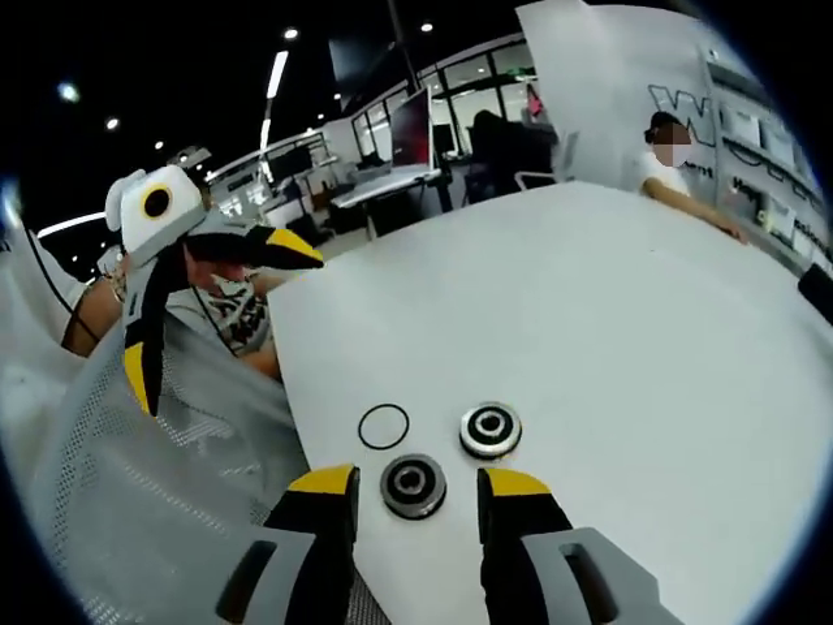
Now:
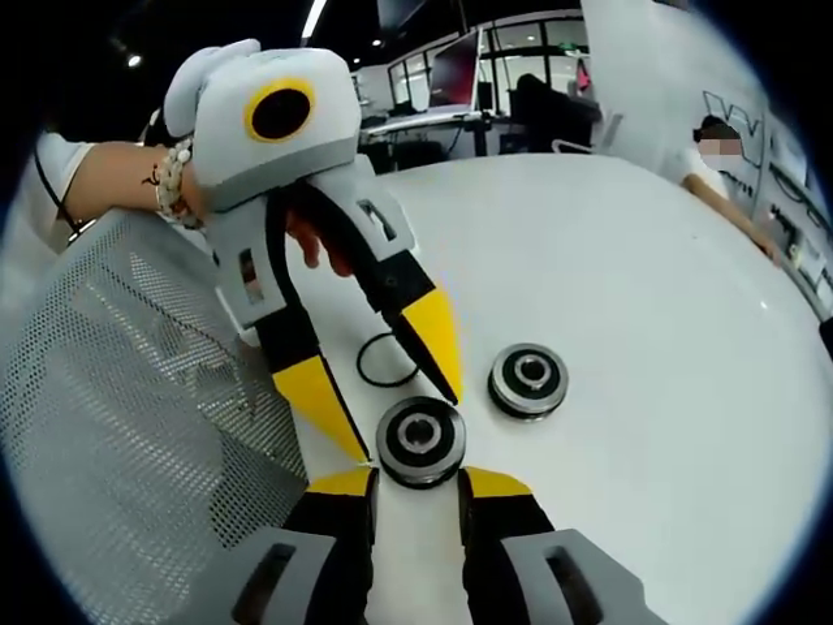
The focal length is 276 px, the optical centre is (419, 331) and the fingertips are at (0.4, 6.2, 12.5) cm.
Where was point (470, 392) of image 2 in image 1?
[447, 444]
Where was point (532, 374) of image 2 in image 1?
[491, 426]
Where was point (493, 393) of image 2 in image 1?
[464, 445]
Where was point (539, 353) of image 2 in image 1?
[496, 409]
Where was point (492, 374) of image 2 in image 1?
[461, 430]
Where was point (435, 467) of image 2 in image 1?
[426, 503]
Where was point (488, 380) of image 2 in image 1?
[459, 435]
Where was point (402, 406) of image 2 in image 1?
[396, 463]
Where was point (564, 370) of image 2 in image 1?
[517, 418]
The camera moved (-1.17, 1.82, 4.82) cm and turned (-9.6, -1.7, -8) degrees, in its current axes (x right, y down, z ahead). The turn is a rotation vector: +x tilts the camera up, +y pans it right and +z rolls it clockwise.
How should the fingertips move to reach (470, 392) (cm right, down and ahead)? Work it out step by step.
Match in image 1: (447, 444)
Lens distortion: small
With the camera's turn undone = (447, 444) rotated by (9.6, 1.7, 8) degrees = (441, 397)
Disparity in x = 441 - 470 = -29 px
Pixels from centre = 441 - 419 = 22 px
Depth = (focal length * move right - pixels from centre * move ahead) / disparity = (276 * (-1.17) - 22 * 4.82) / (-29) = (-322.92 - 106.04) / (-29) = -428.96 / (-29) = 14.8 cm
Right of the camera = (x - centre x) * depth / focal length = (470 - 419) * 14.8 / 276 = 2.7 cm
Down from the camera = (y - centre y) * depth / focal length = (392 - 331) * 14.8 / 276 = 3.3 cm
Offset = (right, down, depth) - fingertips = (2.7, 3.3, 14.8) - (0.4, 6.2, 12.5) = (2.3, -2.9, 2.3) cm
Between the fingers? no
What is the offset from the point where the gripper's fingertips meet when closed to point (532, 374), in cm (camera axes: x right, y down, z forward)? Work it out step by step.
Match in image 1: (491, 426)
Lens distortion: small
With the camera's turn undone = (491, 426) rotated by (9.6, 1.7, 8) degrees = (486, 386)
Disparity in x = 486 - 532 = -46 px
Pixels from centre = 486 - 419 = 67 px
Depth = (focal length * move right - pixels from centre * move ahead) / disparity = (276 * (-1.17) - 67 * 4.82) / (-46) = (-322.92 - 322.94) / (-46) = -645.86 / (-46) = 14.0 cm
Right of the camera ≈ 6.2 cm
Down from the camera ≈ 2.3 cm
Offset = (right, down, depth) - fingertips = (6.2, 2.3, 14.0) - (0.4, 6.2, 12.5) = (5.8, -3.9, 1.5) cm
Between the fingers? no
